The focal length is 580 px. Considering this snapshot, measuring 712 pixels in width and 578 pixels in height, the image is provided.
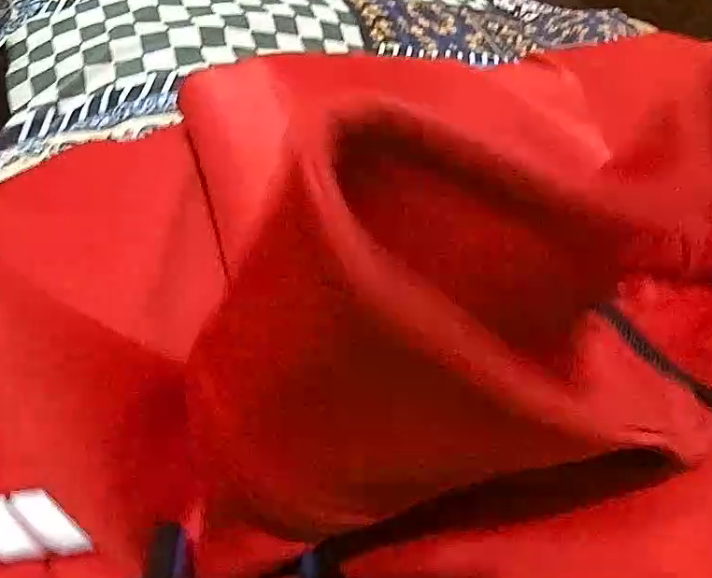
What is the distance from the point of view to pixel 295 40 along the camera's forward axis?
0.957 feet

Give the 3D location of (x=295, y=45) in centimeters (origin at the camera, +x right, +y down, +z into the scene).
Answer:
(-2.7, -13.2, 29.1)

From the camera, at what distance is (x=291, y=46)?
0.29 meters

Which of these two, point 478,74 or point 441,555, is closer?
point 441,555

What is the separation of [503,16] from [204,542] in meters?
0.50

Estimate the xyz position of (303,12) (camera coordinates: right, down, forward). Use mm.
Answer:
(-23, -160, 304)

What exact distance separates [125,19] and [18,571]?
0.27m

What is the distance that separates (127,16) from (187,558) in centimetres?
27.2

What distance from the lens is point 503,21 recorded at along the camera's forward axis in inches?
17.73

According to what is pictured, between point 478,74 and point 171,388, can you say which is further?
point 478,74

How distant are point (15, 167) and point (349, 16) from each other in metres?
0.21

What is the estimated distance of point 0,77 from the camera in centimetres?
24.3

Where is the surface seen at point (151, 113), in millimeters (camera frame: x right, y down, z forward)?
(-85, -80, 235)

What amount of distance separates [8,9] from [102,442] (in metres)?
0.31

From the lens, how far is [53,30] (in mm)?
256

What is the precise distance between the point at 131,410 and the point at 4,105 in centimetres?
20.8

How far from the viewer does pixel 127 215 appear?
5.67 inches

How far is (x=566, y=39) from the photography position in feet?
1.31

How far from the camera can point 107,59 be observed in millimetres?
243

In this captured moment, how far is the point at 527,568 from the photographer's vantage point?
0.12 m
